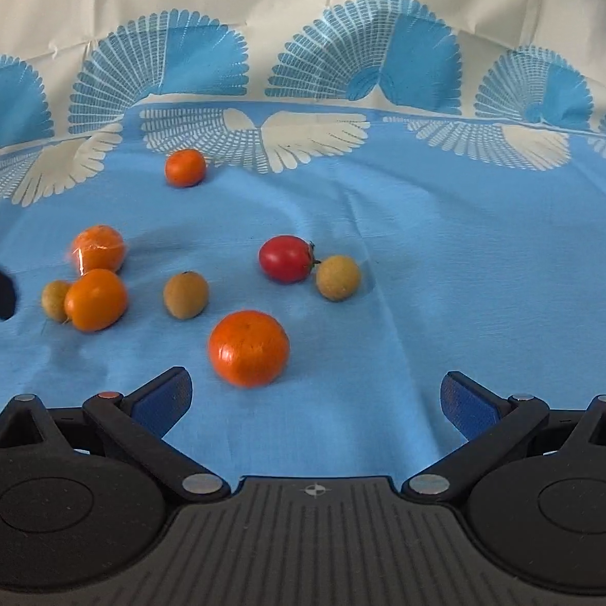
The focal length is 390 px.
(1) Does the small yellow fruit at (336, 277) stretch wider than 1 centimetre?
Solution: Yes
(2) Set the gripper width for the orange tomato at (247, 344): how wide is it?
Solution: 3.7 centimetres
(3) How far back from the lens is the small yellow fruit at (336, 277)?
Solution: 22.2 centimetres
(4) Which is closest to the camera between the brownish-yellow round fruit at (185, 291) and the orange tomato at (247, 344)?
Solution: The orange tomato
